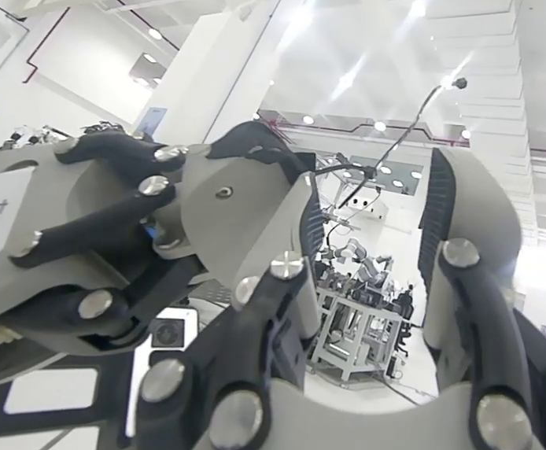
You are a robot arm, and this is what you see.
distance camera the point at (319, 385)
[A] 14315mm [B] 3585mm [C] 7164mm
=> [B]
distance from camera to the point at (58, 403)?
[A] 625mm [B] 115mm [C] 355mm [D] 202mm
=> [D]
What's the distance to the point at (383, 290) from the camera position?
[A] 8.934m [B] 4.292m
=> [B]
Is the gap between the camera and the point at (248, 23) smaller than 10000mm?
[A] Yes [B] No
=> [A]
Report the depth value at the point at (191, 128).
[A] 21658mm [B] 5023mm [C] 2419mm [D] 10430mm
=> [B]
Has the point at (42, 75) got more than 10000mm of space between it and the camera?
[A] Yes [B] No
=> [B]
